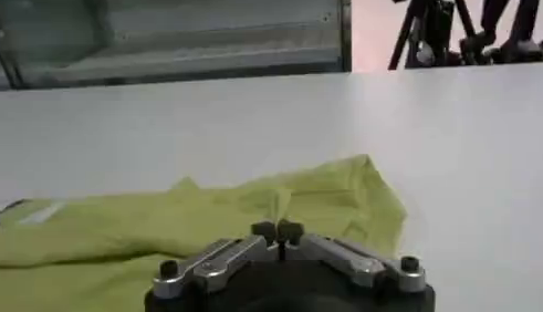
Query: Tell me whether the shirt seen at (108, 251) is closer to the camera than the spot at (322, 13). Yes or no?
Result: yes
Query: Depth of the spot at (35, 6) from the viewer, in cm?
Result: 110.6
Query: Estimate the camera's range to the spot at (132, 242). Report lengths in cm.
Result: 25.0
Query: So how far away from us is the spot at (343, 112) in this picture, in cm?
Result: 42.9
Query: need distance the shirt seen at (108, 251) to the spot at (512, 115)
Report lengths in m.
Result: 0.394
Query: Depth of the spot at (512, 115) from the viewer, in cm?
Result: 37.3
